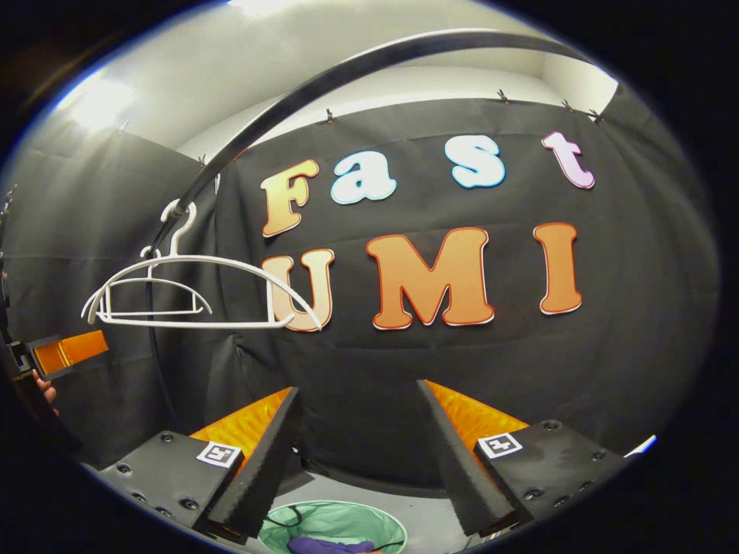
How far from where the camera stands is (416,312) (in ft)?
2.37

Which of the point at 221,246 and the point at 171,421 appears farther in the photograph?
the point at 221,246

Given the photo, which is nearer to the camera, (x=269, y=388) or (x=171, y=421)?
(x=171, y=421)

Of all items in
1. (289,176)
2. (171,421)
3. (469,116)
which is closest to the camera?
(171,421)

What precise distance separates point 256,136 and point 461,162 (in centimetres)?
79.3

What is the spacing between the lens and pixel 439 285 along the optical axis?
2.319 feet

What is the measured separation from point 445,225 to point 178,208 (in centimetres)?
69.1

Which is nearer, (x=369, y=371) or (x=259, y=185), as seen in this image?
(x=369, y=371)

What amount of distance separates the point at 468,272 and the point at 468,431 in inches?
25.68

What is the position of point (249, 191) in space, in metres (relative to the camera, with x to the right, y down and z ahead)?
(-0.609, -0.504, 1.093)

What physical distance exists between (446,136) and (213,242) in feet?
3.91

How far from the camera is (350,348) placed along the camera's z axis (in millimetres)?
784

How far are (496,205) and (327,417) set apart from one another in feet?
3.35

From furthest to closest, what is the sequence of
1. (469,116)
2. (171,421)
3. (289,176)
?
(289,176), (469,116), (171,421)

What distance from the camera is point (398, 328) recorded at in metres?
0.73

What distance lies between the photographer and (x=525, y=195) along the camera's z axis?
64.7cm

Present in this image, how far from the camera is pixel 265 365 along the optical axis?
93.0cm

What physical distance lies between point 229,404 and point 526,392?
1.12 metres

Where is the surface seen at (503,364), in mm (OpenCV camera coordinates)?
(400, 284, 607)

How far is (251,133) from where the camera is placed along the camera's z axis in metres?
0.15

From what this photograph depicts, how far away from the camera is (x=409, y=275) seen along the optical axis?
29.11 inches

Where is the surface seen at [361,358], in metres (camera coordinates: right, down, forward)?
(-0.023, 0.303, 0.765)

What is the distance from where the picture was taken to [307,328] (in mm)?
847
